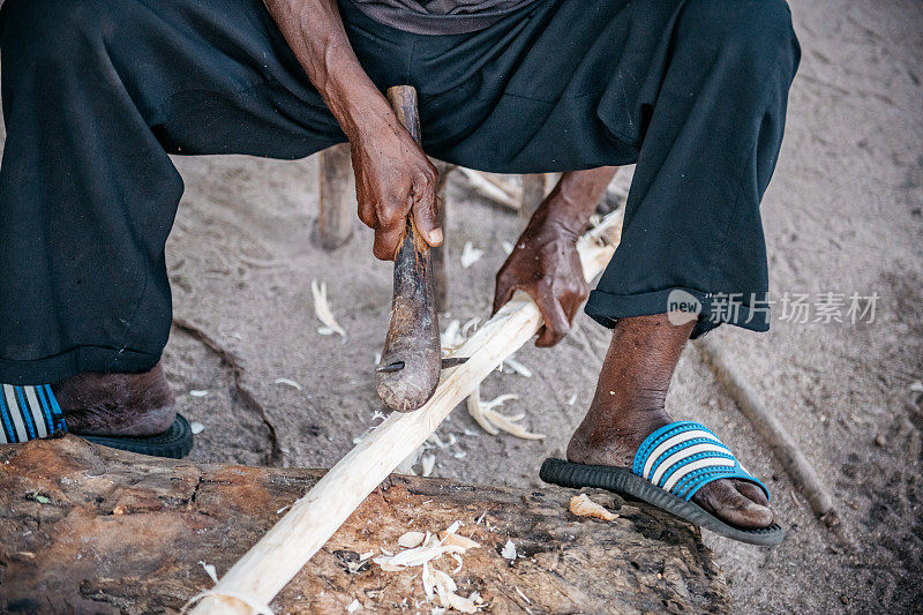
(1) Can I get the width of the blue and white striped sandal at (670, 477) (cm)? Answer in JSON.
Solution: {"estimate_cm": 10.0}
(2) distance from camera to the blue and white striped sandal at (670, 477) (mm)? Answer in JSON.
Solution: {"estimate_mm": 1253}
